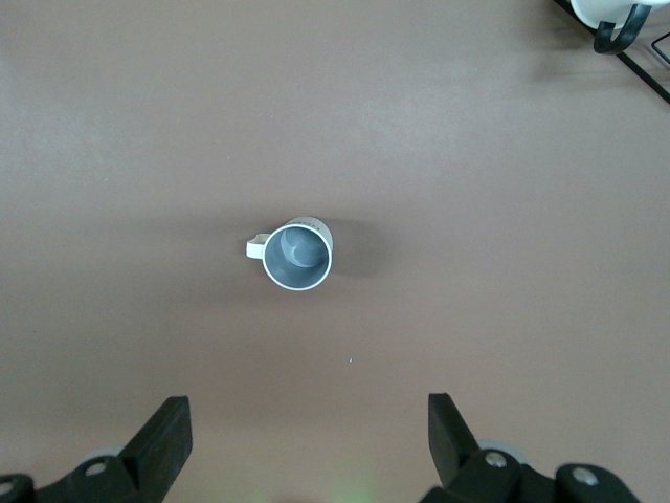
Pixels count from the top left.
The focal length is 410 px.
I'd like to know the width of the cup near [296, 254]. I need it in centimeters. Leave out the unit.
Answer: 8.9
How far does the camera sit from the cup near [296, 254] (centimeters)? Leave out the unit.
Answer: 57.1
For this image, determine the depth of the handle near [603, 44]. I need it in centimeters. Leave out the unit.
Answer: 44.9
